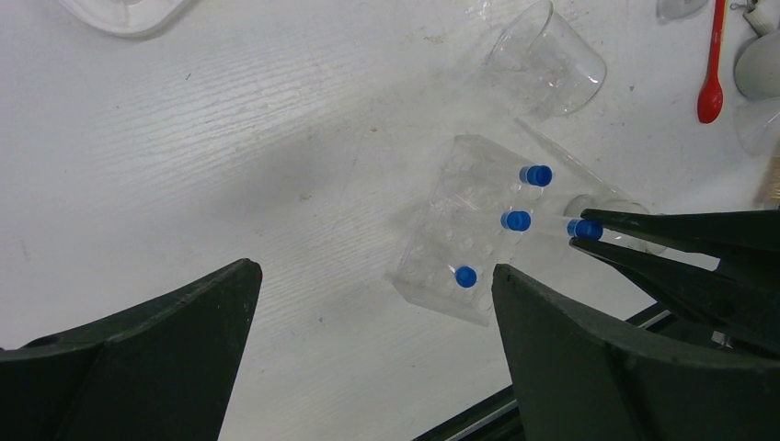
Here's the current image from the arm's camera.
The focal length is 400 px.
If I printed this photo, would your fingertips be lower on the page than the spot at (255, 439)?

No.

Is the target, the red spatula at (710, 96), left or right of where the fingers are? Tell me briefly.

Should be right.

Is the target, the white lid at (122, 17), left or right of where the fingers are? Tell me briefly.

Should be left.

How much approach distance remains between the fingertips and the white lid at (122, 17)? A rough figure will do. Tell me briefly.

16 centimeters in the pointing direction.

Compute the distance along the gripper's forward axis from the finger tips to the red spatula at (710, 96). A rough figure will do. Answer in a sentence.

I'd say 25 centimeters.

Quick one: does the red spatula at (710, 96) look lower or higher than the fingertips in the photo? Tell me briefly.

In the photo, the red spatula at (710, 96) appears higher than the fingertips.

